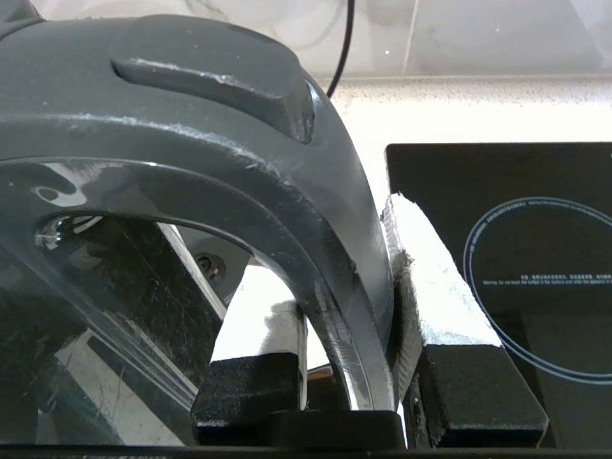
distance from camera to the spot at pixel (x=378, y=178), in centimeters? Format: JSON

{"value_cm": 46.1}

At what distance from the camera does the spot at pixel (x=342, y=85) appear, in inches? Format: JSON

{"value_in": 19.7}

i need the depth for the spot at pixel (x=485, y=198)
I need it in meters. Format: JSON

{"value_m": 0.439}

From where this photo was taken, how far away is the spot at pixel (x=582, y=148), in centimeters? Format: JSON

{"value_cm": 47.3}

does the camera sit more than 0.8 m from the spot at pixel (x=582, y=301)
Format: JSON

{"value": false}

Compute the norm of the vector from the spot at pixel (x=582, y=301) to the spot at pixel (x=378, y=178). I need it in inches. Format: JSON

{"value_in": 8.9}

